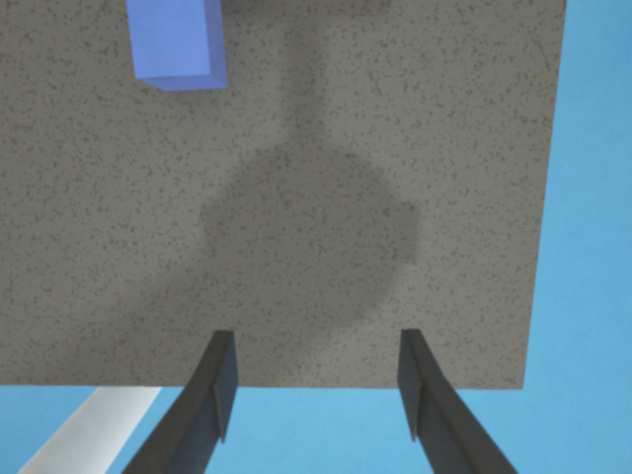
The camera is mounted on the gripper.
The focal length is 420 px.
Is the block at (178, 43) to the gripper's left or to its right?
left

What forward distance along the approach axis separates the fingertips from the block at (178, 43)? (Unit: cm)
~13.8 cm

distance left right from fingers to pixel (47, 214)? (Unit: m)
left by 0.197 m

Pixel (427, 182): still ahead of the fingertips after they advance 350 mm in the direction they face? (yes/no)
no

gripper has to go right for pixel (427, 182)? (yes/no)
yes

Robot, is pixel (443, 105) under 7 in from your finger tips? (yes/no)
no

